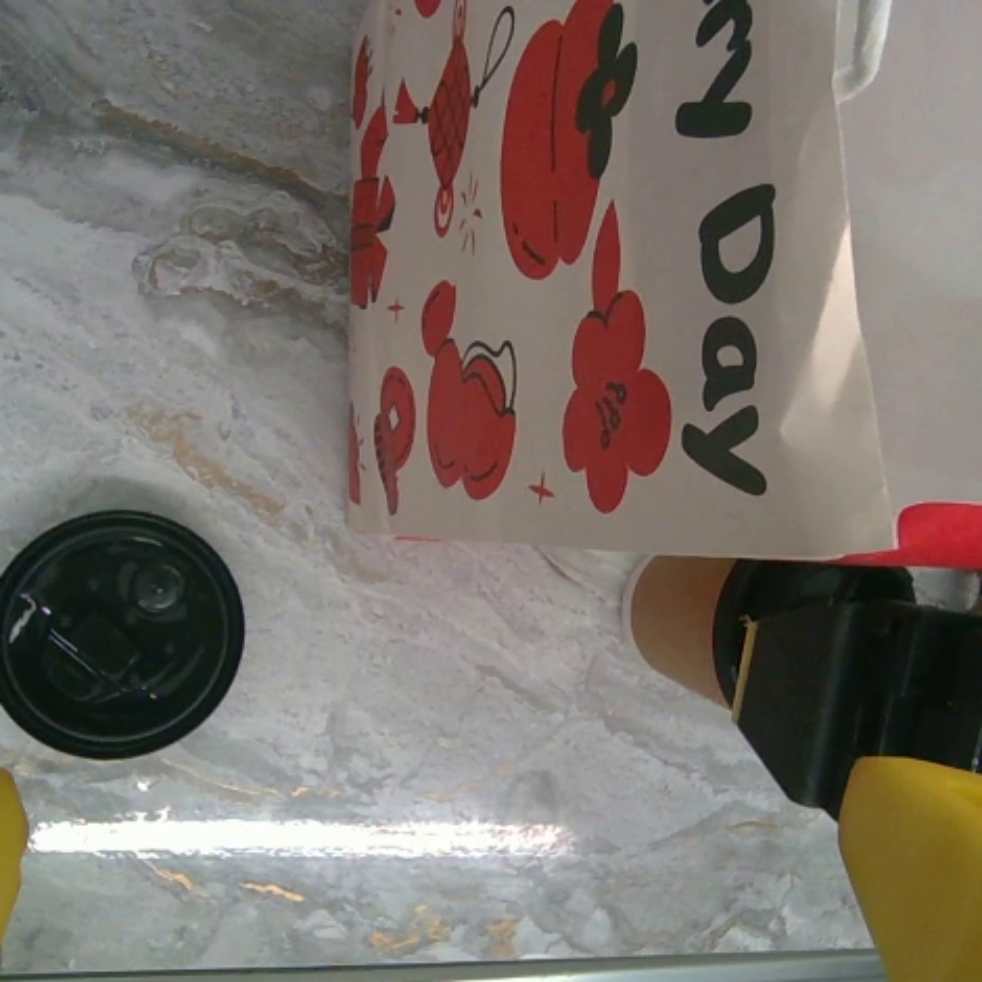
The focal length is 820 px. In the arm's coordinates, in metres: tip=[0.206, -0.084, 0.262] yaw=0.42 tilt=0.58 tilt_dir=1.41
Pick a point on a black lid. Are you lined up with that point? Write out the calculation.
Black lid: at (115, 615)
Where the gripper would land: (220, 616)
Offset right in the image ≈ -0.038 m
Offset up in the image ≈ 0.001 m
Image right, in the arm's axes = (cos(yaw), sin(yaw)) = (cos(0.42), sin(0.42)) = (0.913, 0.408)
Image up, in the arm's axes = (-sin(yaw), cos(yaw)) = (-0.408, 0.913)
Move = offset right × image right + offset up × image up = -0.038 × (0.913, 0.408) + 0.001 × (-0.408, 0.913) = (-0.035, -0.015) m
New position = tip + move = (0.206, -0.084) + (-0.035, -0.015) = (0.171, -0.099) m
Length of the move = √((-0.035)² + (-0.015)²) = 0.038 m
Lined up (within 0.02 m)? 0.038 ≥ 0.02, so no
